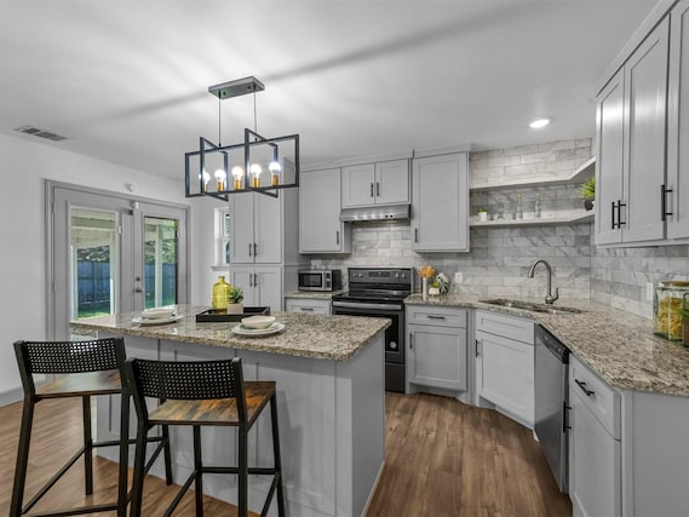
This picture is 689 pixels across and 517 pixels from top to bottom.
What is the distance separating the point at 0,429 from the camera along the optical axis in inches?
104

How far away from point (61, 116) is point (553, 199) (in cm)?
440

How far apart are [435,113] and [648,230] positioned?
166cm

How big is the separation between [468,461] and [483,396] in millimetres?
838

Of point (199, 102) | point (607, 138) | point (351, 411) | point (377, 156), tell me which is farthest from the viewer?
point (377, 156)

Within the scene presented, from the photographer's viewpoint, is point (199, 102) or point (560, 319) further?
point (199, 102)

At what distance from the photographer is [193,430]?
178 cm

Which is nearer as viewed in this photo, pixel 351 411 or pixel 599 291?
pixel 351 411

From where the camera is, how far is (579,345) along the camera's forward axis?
1.53 m

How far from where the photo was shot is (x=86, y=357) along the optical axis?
1.47 meters

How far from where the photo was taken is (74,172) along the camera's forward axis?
143 inches

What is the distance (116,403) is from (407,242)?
300 cm

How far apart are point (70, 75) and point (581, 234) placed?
13.8ft

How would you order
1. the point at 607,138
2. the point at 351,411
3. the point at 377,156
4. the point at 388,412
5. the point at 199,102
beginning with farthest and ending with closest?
the point at 377,156
the point at 388,412
the point at 199,102
the point at 607,138
the point at 351,411

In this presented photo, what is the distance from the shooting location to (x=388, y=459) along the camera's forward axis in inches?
88.7

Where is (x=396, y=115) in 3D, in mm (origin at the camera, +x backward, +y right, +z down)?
(-2721, 415, -1145)

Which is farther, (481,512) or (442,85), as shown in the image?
(442,85)

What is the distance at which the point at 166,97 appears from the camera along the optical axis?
2393 mm

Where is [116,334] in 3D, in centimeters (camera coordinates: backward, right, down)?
(-208, -140, 47)

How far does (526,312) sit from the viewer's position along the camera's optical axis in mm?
2471

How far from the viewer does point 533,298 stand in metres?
3.33

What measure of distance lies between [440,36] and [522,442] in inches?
106

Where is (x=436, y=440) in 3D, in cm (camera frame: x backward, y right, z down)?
(-249, 67, 133)
